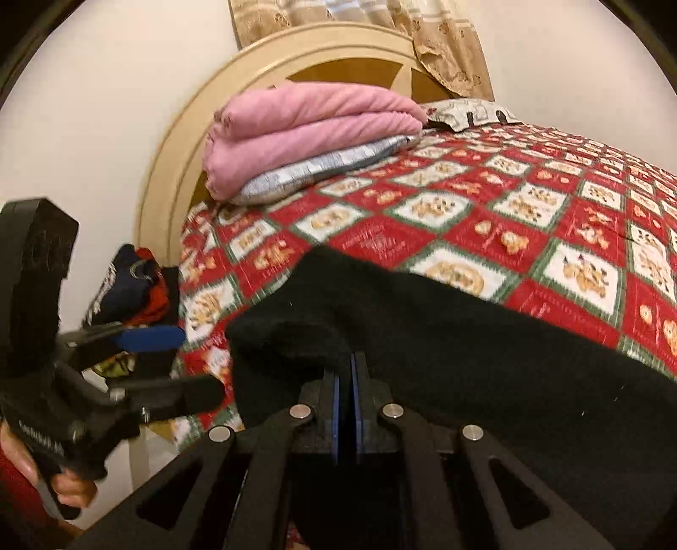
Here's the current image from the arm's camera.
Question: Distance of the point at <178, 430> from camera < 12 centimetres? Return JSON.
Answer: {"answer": false}

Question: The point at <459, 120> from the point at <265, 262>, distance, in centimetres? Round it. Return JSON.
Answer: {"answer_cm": 83}

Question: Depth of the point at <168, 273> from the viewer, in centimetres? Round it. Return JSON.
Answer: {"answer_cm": 68}

